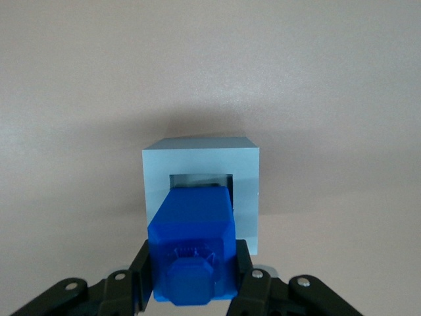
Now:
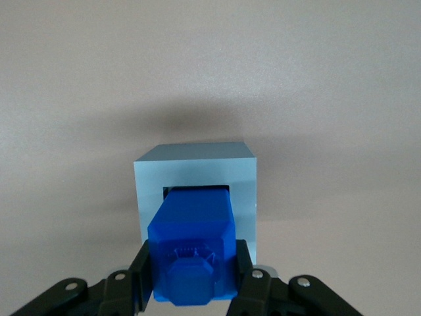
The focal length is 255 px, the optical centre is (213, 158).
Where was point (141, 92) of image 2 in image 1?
[146, 89]
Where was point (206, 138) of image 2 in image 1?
[209, 133]
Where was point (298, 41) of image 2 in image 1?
[297, 40]
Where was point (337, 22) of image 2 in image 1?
[333, 22]
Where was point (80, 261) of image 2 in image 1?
[85, 254]
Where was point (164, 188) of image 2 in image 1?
[171, 178]
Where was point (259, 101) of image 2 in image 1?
[260, 98]
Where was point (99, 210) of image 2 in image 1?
[105, 204]
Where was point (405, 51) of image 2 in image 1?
[398, 50]
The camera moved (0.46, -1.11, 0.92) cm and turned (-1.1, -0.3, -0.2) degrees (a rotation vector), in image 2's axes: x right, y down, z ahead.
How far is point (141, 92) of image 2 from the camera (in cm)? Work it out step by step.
Match in image 1: (146, 89)
Lens distortion: small
Without the rotation = (146, 89) rotated by (1.1, 0.3, 0.2) degrees = (147, 84)
Parallax in y = 84 − 92 = -8 px, too small to triangulate
Depth by eye ≈ 25.5 cm
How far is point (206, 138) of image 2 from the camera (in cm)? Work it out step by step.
Match in image 1: (209, 133)
Lens distortion: small
Without the rotation = (209, 133) rotated by (1.1, 0.3, 0.2) degrees = (210, 128)
Parallax in y = 128 − 138 = -10 px
Pixels from centre = 128 − 158 = -30 px
Depth = (focal length × move down − pixels from centre × move ahead) ÷ parallax = (255 × (-1.11) − (-30) × 0.92) ÷ (-10) = (-283.05 − (-27.6)) ÷ (-10) = -255.45 ÷ (-10) = 25.5 cm
